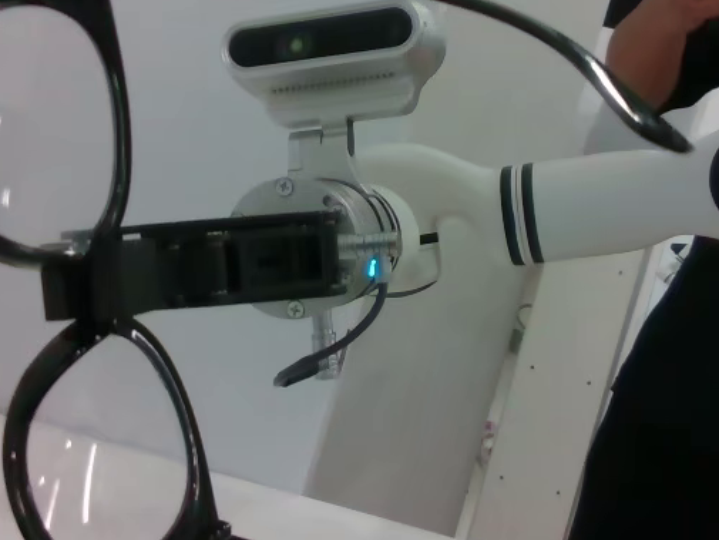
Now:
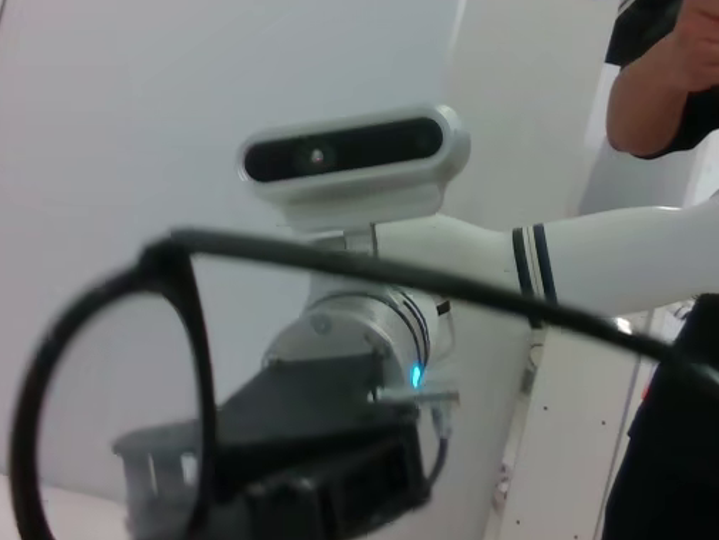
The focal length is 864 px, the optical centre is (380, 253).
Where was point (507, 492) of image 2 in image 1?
[492, 447]
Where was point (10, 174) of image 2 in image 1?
out of view
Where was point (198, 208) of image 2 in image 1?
[187, 151]
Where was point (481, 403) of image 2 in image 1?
[469, 361]
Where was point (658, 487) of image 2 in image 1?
[638, 442]
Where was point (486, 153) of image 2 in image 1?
[481, 111]
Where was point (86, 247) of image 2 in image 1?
[74, 187]
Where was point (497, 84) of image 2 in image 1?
[494, 42]
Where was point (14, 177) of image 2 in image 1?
[3, 115]
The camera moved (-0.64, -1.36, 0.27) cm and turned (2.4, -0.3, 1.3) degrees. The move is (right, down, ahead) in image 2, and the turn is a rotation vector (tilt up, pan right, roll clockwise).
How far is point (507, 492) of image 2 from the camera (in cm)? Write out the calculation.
In image 1: (492, 447)
Lens distortion: small
With the camera's turn undone = (492, 447) rotated by (-2.4, 0.3, -1.3) degrees = (503, 483)
Disparity in y = 483 − 492 = -9 px, too small to triangulate
Estimated depth ≈ 186.1 cm
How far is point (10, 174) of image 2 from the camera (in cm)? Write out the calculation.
In image 1: out of view, so can't triangulate
Estimated depth ≈ 75.6 cm
